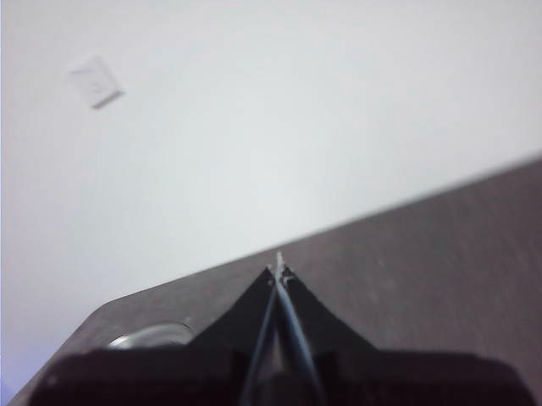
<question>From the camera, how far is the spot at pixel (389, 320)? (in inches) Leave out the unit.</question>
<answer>21.2</answer>
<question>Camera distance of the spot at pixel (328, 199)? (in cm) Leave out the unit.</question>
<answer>85.6</answer>
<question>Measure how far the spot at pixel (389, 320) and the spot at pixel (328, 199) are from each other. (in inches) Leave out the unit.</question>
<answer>14.4</answer>
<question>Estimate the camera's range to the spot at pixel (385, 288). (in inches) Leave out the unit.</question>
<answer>23.7</answer>
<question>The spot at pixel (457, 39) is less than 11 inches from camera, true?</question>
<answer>No.</answer>
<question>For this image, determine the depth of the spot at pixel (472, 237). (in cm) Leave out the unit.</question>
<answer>61.3</answer>
